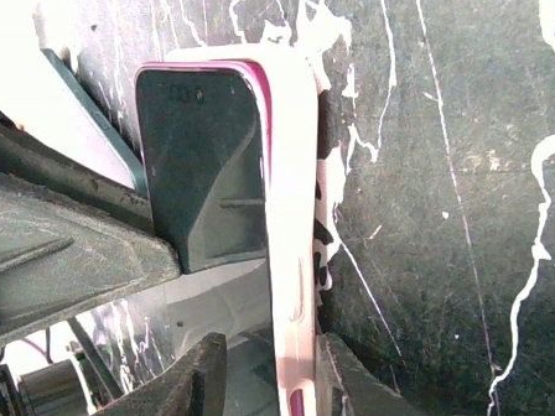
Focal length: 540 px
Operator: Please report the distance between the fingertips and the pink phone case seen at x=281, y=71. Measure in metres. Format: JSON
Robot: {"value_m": 0.071}
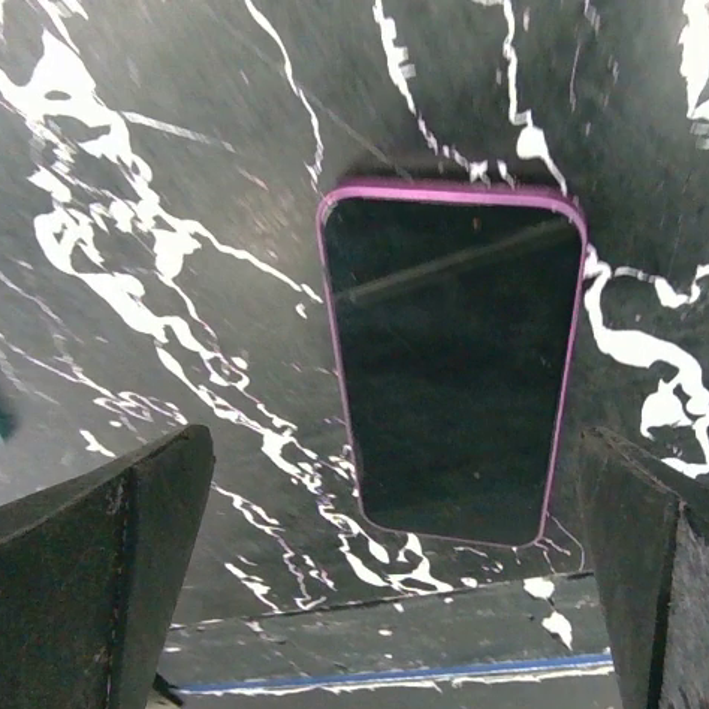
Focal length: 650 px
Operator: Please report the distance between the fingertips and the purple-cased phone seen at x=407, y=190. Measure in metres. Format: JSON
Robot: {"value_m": 0.065}
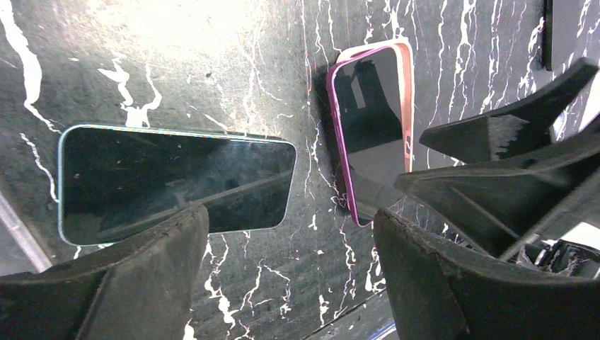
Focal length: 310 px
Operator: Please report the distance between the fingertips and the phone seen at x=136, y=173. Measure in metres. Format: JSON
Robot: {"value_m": 0.096}
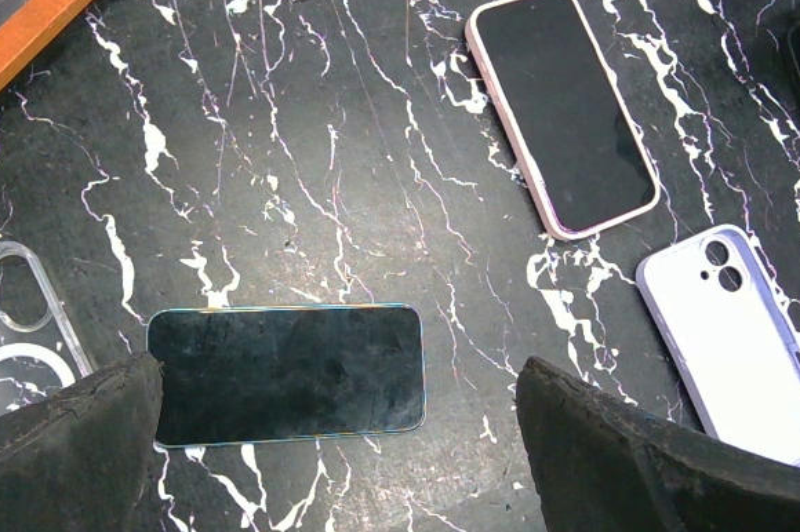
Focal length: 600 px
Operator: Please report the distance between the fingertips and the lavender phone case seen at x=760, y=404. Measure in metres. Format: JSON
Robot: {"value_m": 0.329}
